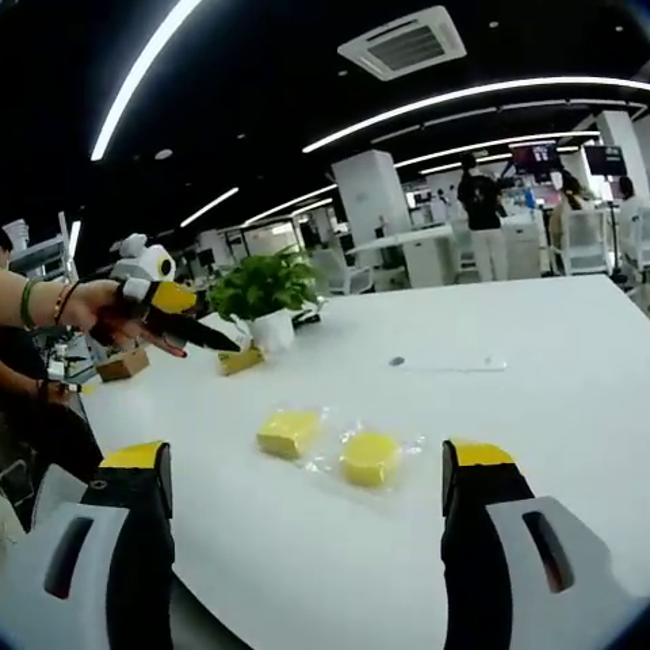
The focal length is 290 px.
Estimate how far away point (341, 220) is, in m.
5.582
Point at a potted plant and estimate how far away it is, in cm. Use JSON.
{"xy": [270, 285], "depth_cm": 87.8}
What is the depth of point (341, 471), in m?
0.374
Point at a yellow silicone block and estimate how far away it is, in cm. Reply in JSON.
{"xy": [373, 454], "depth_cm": 34.4}
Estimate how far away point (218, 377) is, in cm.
87.0
